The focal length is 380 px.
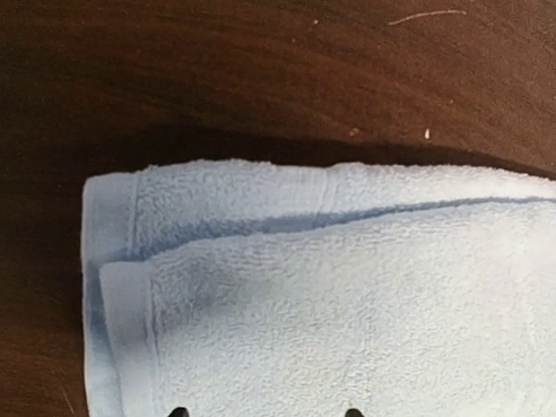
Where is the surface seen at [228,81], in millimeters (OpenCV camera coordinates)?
(-19, -49, 141)

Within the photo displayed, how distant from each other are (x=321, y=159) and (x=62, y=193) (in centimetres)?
10.2

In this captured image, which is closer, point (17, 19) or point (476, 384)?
point (17, 19)

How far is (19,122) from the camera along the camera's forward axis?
4.72 inches

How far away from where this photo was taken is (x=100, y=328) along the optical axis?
115 millimetres

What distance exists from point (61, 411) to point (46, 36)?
0.514 ft

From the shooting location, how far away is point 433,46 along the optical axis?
16.6 centimetres

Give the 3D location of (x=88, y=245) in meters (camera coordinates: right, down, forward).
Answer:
(-0.058, 0.011, 0.106)

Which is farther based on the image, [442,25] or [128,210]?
[442,25]

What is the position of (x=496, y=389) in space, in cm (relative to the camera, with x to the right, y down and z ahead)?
(13.3, 10.6, 18.5)

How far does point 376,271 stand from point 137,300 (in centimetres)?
9.4

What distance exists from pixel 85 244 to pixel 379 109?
5.04 inches

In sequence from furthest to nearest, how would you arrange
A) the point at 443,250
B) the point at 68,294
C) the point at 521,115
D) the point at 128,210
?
the point at 521,115, the point at 443,250, the point at 68,294, the point at 128,210

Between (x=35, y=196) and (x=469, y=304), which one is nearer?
(x=35, y=196)

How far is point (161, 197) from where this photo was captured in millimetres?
112

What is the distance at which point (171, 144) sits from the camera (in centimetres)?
13.7

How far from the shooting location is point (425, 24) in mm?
164

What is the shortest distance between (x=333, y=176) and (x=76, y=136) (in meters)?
0.10

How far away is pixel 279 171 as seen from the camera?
0.13 metres

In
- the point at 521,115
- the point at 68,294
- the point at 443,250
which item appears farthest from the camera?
the point at 521,115

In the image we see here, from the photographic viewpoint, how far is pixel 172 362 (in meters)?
0.12

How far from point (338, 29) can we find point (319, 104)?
36 mm

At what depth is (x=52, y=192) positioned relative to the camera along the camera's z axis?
12.6cm
